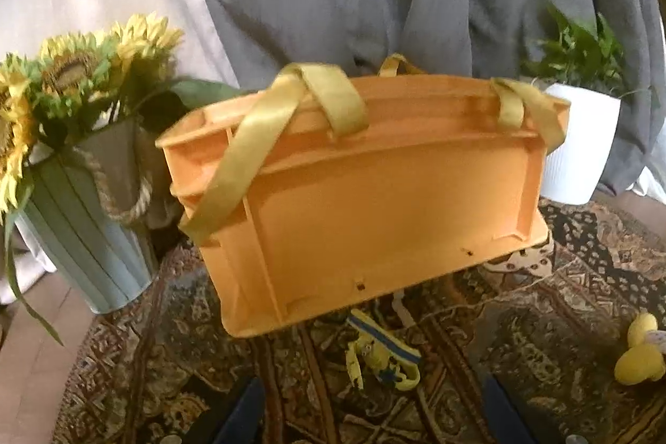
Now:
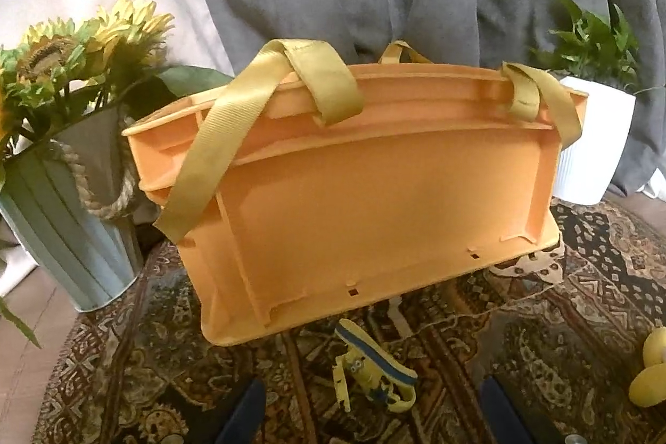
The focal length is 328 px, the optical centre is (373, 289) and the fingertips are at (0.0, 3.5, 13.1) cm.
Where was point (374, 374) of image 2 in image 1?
[383, 356]
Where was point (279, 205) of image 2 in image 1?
[295, 209]
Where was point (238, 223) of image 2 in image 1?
[259, 225]
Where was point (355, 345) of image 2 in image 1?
[365, 331]
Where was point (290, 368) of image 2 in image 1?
[305, 356]
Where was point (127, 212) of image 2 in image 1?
[143, 217]
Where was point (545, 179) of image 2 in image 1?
[533, 182]
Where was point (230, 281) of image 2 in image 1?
[250, 278]
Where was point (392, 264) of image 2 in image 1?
[395, 262]
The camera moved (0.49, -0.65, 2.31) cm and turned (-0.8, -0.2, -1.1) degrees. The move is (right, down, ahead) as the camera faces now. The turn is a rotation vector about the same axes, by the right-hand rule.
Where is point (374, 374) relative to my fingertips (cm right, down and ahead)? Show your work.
Same point in image 1: (383, 356)
Lens distortion: small
Without the rotation = (383, 356) rotated by (0.8, 0.2, 1.1) degrees = (383, 351)
Disparity in y = 351 − 374 = -23 px
Pixels from centre = 351 − 289 = 62 px
Depth = (focal length × move down − pixels from centre × move ahead) ÷ disparity = (328 × (-0.65) − 62 × 2.31) ÷ (-23) = (-213.2 − 143.22) ÷ (-23) = -356.42 ÷ (-23) = 15.5 cm
Right of the camera = (x − centre x) × depth ÷ focal length = (374 − 373) × 15.5 ÷ 328 = 0.0 cm
Down from the camera = (y − centre y) × depth ÷ focal length = (374 − 289) × 15.5 ÷ 328 = 4.0 cm
From the fingertips = (right, down, depth) − fingertips = (0.0, 4.0, 15.5) − (0.0, 3.5, 13.1) = (0.0, 0.5, 2.4) cm
Between the fingers? no
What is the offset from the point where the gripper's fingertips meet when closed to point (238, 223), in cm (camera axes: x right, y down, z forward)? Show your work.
Same point in image 1: (259, 225)
Lens distortion: too large to triangulate
Depth by eye ≈ 15.2 cm
Right of the camera ≈ -6.8 cm
Down from the camera ≈ -3.3 cm
From the fingertips = (right, down, depth) − fingertips = (-6.8, -3.3, 15.2) − (0.0, 3.5, 13.1) = (-6.8, -6.8, 2.1) cm
Between the fingers? no
